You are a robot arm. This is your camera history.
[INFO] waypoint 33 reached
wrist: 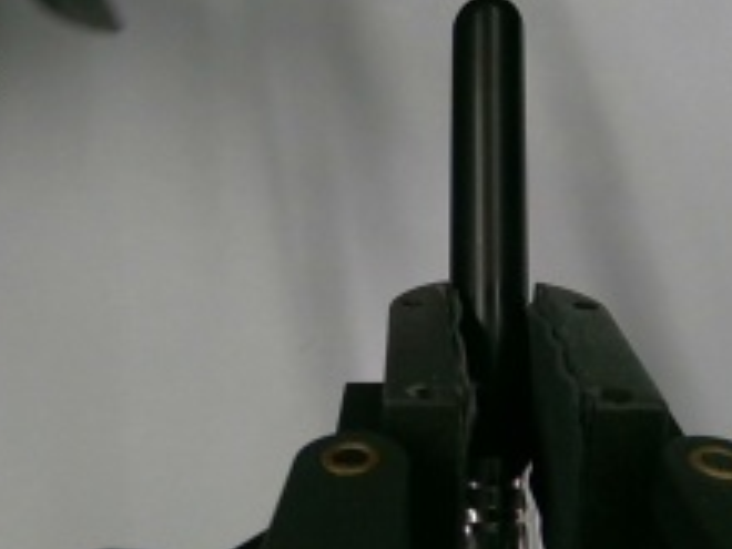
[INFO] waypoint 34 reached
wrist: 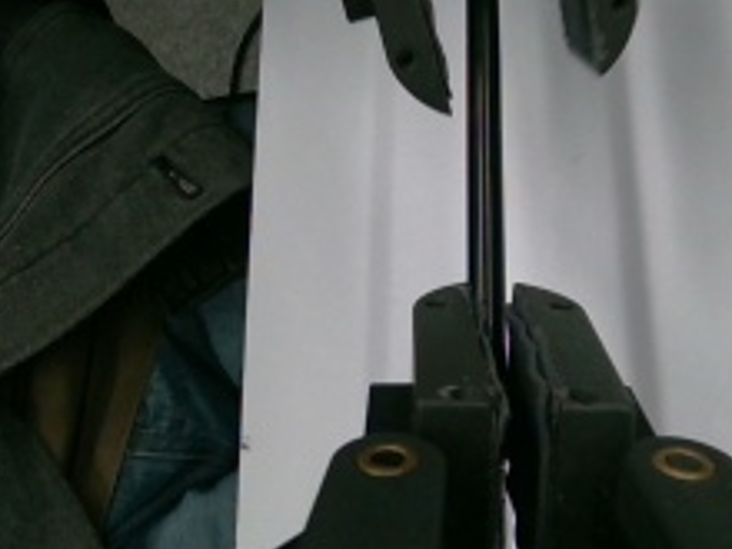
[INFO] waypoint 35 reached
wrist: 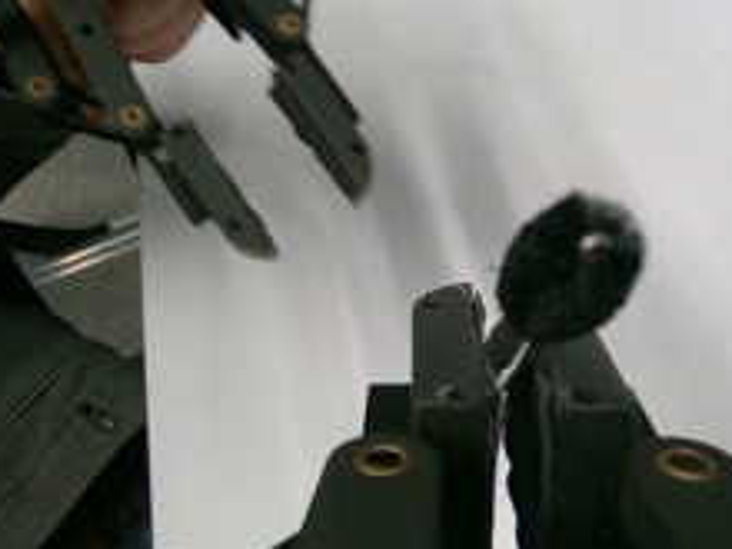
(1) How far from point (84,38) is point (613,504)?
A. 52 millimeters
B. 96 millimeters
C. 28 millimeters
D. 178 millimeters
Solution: D
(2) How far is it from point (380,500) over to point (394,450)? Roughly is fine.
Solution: 8 millimeters
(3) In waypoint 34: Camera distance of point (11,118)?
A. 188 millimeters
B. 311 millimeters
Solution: B
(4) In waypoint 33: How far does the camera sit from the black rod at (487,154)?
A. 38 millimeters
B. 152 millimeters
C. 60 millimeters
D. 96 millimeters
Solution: D
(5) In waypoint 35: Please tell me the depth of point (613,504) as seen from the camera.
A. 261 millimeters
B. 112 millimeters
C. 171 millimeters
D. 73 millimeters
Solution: D
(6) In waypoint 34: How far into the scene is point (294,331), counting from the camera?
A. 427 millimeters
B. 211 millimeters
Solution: B
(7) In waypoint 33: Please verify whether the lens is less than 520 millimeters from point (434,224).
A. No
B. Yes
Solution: B
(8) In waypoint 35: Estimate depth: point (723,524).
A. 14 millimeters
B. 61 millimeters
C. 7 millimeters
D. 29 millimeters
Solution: B
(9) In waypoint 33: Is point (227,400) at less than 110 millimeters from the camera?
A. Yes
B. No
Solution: B
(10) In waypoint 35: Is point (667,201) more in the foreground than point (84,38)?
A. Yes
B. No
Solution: B
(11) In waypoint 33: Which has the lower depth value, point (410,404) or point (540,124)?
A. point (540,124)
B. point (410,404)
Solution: B
